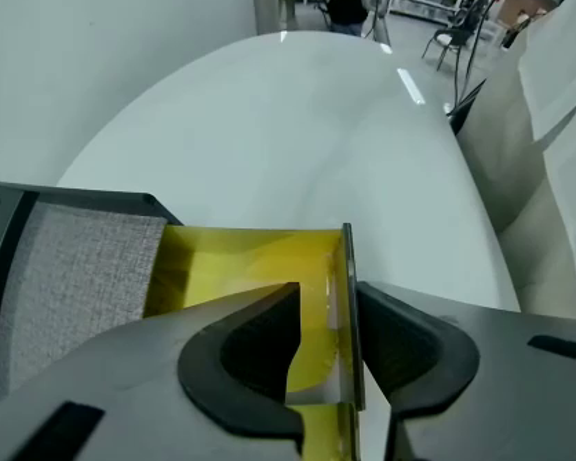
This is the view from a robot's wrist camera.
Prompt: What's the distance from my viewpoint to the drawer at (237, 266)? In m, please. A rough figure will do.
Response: 0.15m.

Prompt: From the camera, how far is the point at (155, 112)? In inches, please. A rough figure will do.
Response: 10in.

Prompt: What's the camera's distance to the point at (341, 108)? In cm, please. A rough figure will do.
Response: 23cm.

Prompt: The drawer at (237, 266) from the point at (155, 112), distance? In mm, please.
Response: 271mm.

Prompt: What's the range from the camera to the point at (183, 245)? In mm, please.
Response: 156mm.

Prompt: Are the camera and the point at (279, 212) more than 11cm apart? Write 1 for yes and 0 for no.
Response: 1

